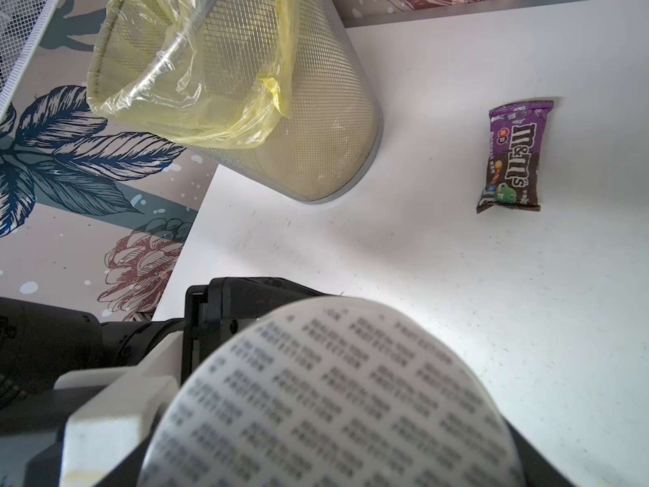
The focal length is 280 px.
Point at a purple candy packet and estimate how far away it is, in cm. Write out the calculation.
Position in the image: (513, 157)
Edges: (508, 207), (522, 101)
Span in the image = sqrt((522 - 508)^2 + (207 - 101)^2) = 107 px
Real span ≈ 12.1 cm
Distance from the camera = focal length * real span / span in the image = 280 * 12.1 / 107 = 31.7 cm
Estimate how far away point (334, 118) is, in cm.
33.6
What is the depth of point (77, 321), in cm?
15.6
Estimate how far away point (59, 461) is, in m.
0.071
